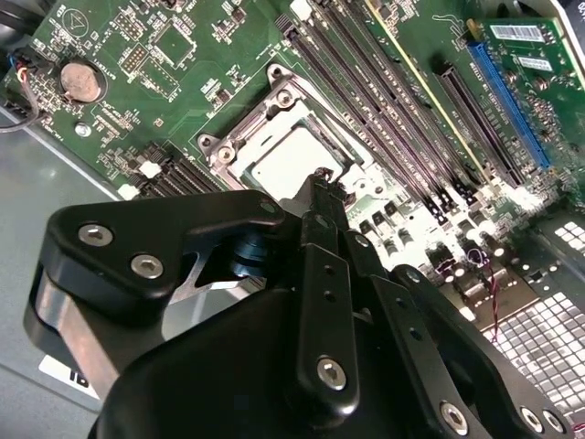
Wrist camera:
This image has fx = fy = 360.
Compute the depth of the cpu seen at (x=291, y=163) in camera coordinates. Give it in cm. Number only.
21.0
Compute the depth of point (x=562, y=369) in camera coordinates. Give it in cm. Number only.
19.9
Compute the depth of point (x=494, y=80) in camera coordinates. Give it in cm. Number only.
18.8
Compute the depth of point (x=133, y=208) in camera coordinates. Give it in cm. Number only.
8.7
